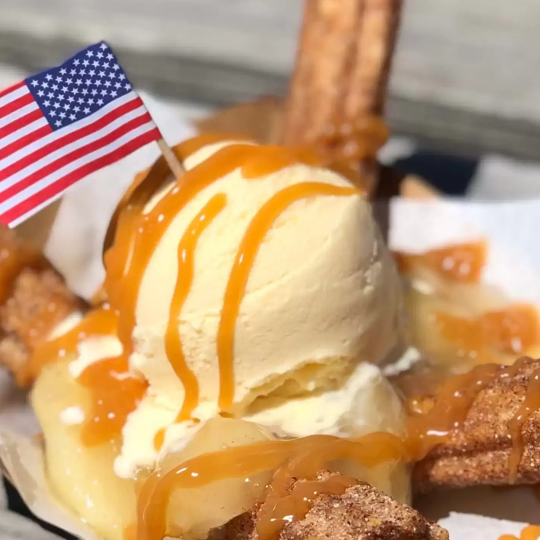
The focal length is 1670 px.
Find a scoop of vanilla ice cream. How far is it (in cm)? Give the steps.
Position in the image: (278, 314)
Opposite edges: (118, 459), (376, 224)
Apparent size = √((376 - 118)² + (459 - 224)²) = 349 px
True size ≈ 6.5 cm
Distance from the camera = focal length · true size / apparent size = 1670 · 6.5 / 349 = 31.1 cm
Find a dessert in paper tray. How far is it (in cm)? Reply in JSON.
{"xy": [284, 363], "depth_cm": 31.2}
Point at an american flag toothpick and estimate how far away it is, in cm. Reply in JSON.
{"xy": [53, 132], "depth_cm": 31.0}
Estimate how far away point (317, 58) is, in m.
0.365
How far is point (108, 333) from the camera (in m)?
0.327
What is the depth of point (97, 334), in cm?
32.7
